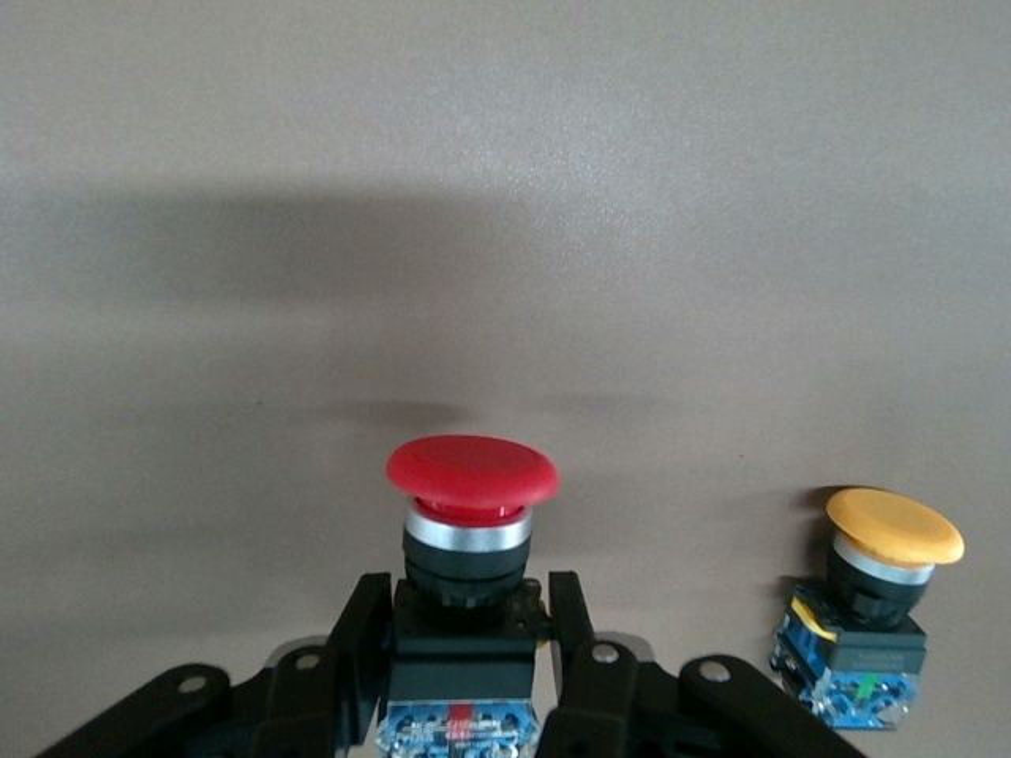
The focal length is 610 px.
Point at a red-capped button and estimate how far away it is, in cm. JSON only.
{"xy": [471, 480], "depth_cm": 12.7}
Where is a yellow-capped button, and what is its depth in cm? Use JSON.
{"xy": [886, 525], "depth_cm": 18.8}
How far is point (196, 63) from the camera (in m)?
0.154
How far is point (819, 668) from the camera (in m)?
0.197
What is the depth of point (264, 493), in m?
0.187
